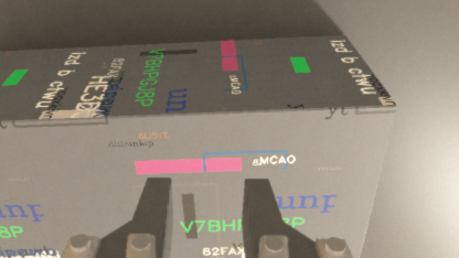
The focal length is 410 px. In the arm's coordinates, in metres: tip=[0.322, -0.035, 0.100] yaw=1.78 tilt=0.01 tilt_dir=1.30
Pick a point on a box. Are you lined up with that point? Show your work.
Box: at (157, 115)
Spot straight below the gripper: (208, 19)
Error right in the image ≈ -0.025 m
Error up in the image ≈ -0.016 m
Image right, in the arm's axes = (cos(yaw), sin(yaw)) = (cos(1.78), sin(1.78)) = (-0.208, 0.978)
Image up, in the arm's axes = (-sin(yaw), cos(yaw)) = (-0.978, -0.208)
Move = error right * image right + error up * image up = -0.025 * (-0.208, 0.978) + (-0.016) * (-0.978, -0.208) = (0.021, -0.021) m
Goal = tip + move = (0.322, -0.035) + (0.021, -0.021) = (0.343, -0.056) m
Length of the move = sqrt(0.021^2 + (-0.021)^2) = 0.030 m
Lined up (within 0.02 m)? 0.030 >= 0.02, so no
